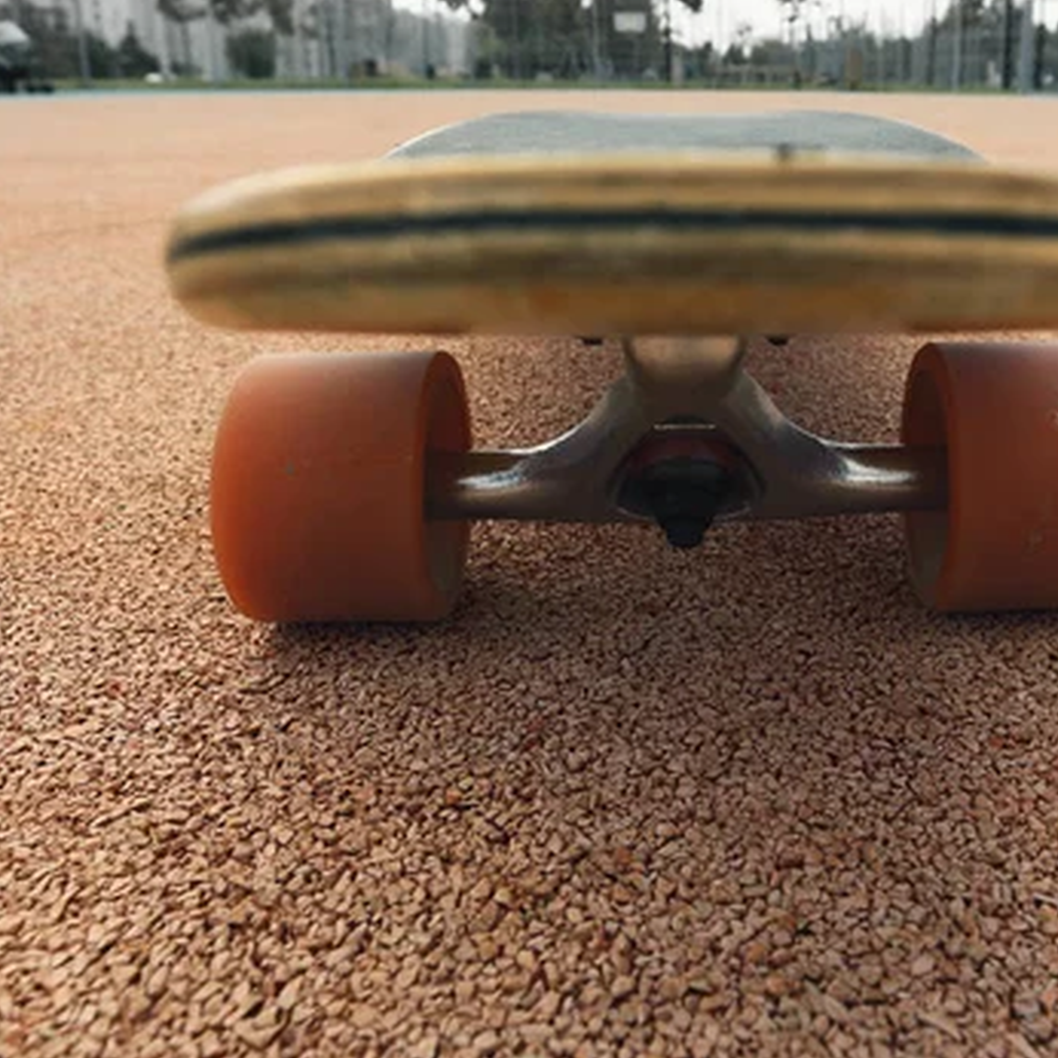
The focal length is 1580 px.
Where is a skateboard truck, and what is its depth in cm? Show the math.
Position in the image: (686, 460)
Opposite edges: (429, 460), (943, 454)
Size in the image = sqrt((943 - 429)**2 + (460 - 454)**2) = 514 px
Physical size ~ 12.7 cm
Distance = focal length * physical size / size in the image = 1580 * 12.7 / 514 = 39.0 cm
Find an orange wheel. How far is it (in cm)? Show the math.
Position in the image: (337, 487)
Opposite edges: (316, 619), (362, 356)
Size in the image = sqrt((362 - 316)**2 + (619 - 356)**2) = 267 px
Physical size ~ 6.6 cm
Distance = focal length * physical size / size in the image = 1580 * 6.6 / 267 = 39.1 cm
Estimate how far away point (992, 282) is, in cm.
26.3
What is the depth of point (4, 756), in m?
0.363
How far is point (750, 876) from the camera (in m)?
0.323
